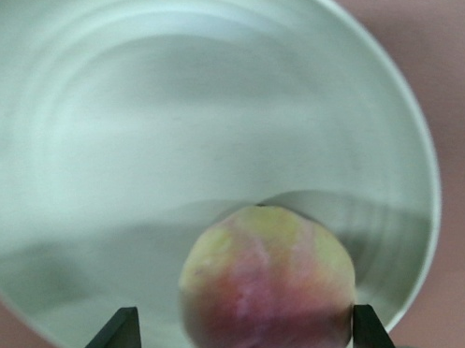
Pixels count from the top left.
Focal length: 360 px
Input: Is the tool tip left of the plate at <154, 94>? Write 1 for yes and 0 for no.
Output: 0
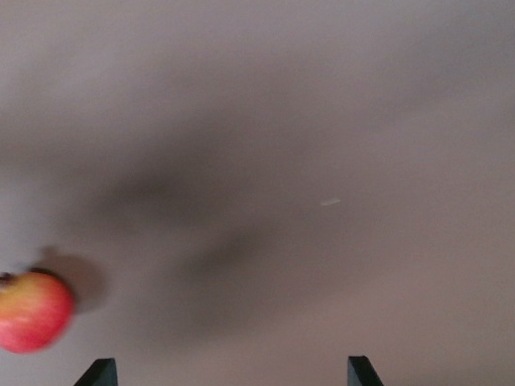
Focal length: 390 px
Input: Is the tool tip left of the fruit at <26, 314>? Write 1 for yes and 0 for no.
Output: 0
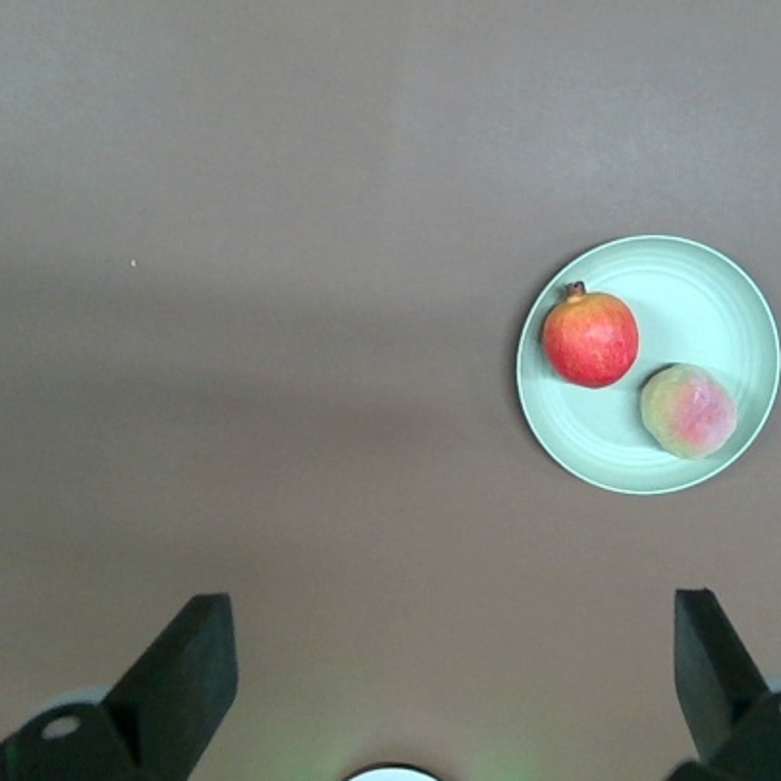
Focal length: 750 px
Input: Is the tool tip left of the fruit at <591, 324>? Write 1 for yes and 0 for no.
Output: 1
